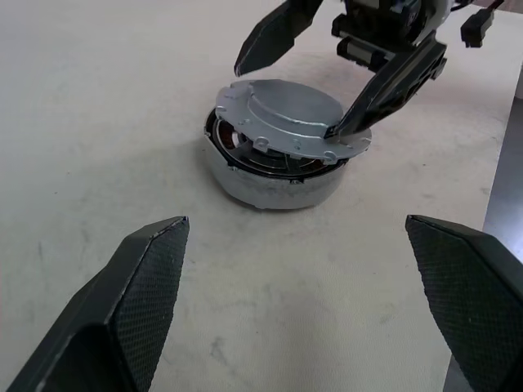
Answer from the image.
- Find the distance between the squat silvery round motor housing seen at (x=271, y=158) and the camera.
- It's 0.157 metres away.
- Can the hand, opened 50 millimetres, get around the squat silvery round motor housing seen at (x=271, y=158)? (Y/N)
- N
